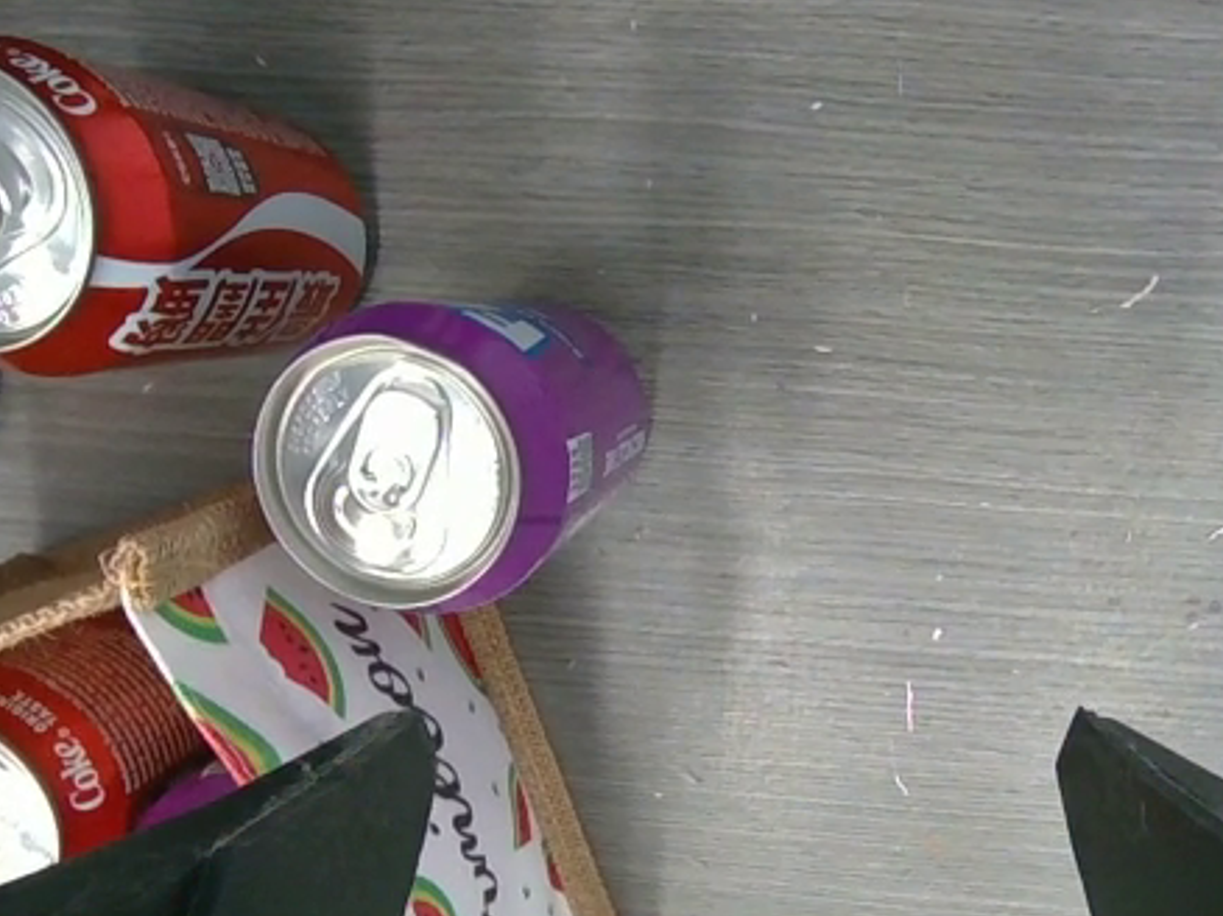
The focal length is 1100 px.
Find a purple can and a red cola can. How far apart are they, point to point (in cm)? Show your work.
Purple can: at (434, 442), depth ≈ 21.2 cm
Red cola can: at (87, 216), depth ≈ 20.5 cm
Difference in the image plane ≈ 7.7 cm
Depth difference = 21.2 - 20.5 = 0.7 cm
Total distance = √(difference in the image plane² + depth difference²) = √(7.7² + 0.7²) = 7.7 cm
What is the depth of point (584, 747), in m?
0.352
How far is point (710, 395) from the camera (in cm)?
31.8
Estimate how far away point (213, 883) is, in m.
0.093
